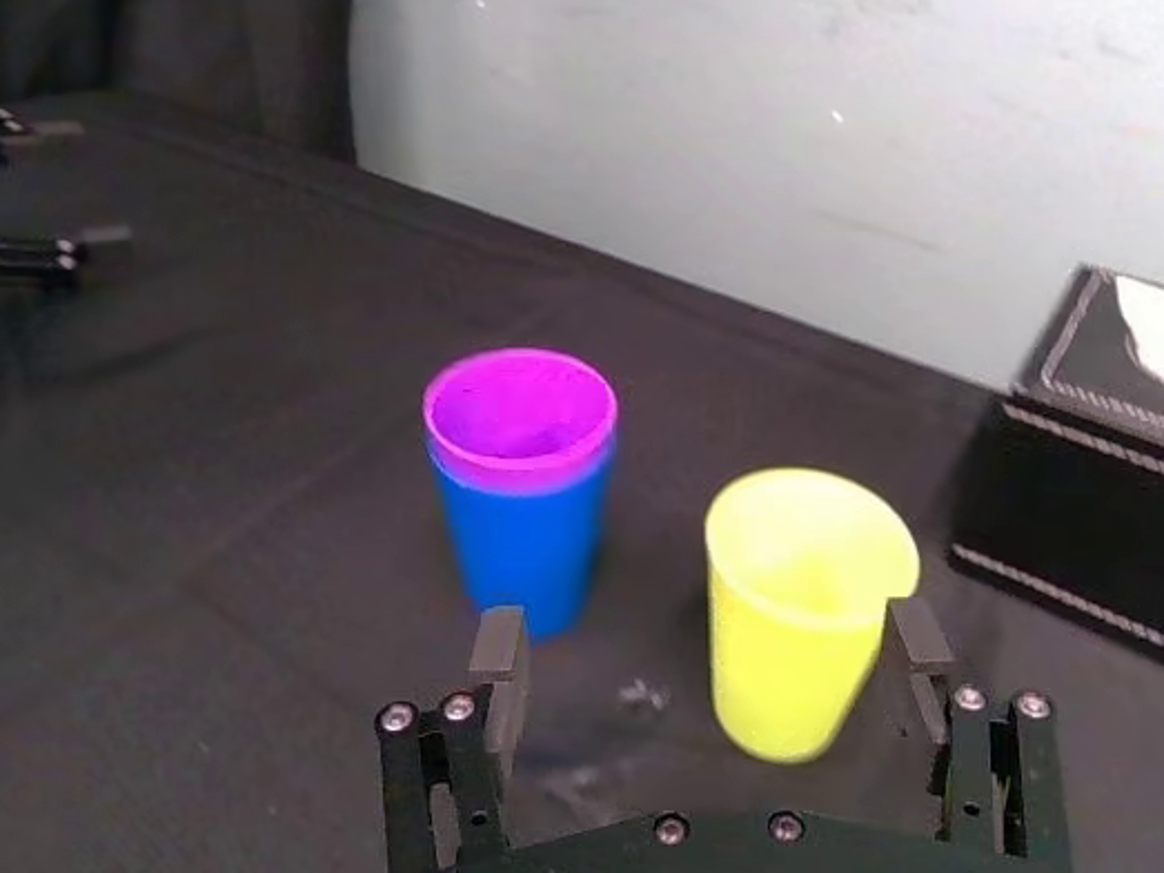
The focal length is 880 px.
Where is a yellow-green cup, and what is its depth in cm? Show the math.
Pixel: (811, 553)
Edges: (808, 471), (821, 754)
Apparent size = √((821 − 808)² + (754 − 471)²) = 283 px
Real size ≈ 9.4 cm
Distance from the camera = focal length × real size ÷ apparent size = 880 × 9.4 ÷ 283 = 29.2 cm
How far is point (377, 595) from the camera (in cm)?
34.1
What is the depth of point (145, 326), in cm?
48.7
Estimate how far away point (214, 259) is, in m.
0.556
